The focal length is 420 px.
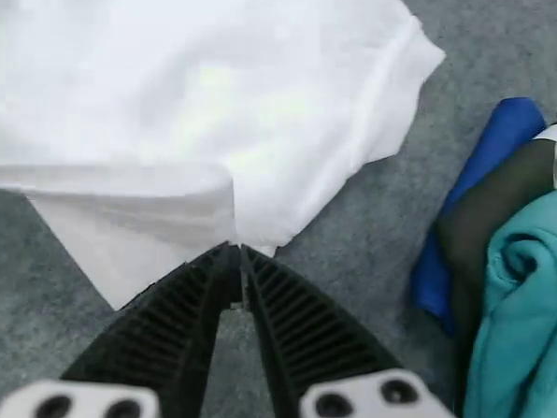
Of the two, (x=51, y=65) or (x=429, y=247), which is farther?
(x=429, y=247)

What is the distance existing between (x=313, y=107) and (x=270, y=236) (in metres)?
0.06

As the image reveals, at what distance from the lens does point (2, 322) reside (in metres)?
0.14

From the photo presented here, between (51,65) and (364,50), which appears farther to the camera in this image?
(364,50)

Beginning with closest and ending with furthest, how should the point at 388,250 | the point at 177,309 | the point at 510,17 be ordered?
the point at 177,309 → the point at 388,250 → the point at 510,17

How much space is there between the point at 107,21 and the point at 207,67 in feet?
0.14

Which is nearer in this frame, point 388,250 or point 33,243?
point 33,243

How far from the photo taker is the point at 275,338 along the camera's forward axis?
9.4 centimetres

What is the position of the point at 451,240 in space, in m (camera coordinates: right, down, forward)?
(0.074, 0.014, 0.185)

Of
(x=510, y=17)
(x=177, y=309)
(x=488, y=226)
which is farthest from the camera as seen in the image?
(x=510, y=17)

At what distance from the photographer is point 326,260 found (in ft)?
0.64

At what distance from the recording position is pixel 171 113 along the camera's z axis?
0.17m

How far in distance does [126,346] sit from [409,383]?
2.20 inches

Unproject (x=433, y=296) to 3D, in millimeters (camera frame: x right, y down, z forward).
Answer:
(69, 39, 192)

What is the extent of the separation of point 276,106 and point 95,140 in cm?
7.3

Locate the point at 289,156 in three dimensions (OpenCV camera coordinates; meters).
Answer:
(0.004, -0.022, 0.174)

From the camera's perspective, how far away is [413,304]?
212 millimetres

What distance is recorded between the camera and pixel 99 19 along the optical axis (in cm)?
16.5

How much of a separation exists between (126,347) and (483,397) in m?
0.14

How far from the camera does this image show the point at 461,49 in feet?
0.82

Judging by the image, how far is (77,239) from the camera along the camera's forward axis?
0.15 meters

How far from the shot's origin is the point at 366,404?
0.07m

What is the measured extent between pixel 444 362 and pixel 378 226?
75mm
